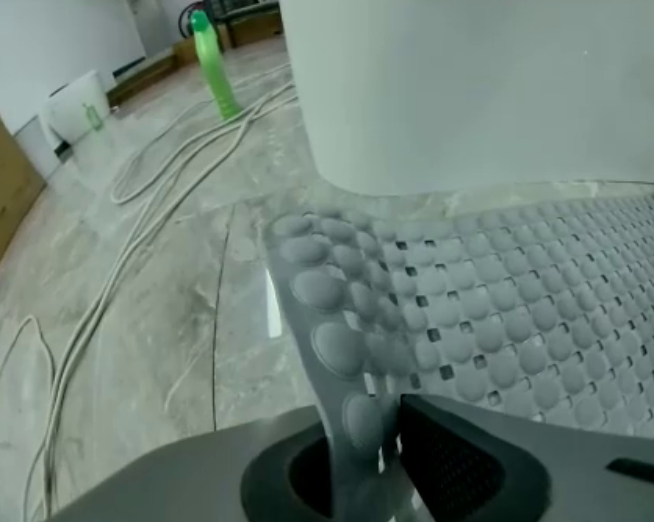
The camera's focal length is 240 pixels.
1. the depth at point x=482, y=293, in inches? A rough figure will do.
6 inches
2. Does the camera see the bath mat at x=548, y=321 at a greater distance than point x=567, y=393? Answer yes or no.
yes
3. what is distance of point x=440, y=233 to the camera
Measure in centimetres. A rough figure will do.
20 centimetres
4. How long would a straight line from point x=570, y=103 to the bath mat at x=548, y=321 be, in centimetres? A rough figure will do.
23 centimetres
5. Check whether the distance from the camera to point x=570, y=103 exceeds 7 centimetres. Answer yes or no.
yes
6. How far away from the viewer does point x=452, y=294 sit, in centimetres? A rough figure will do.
16 centimetres
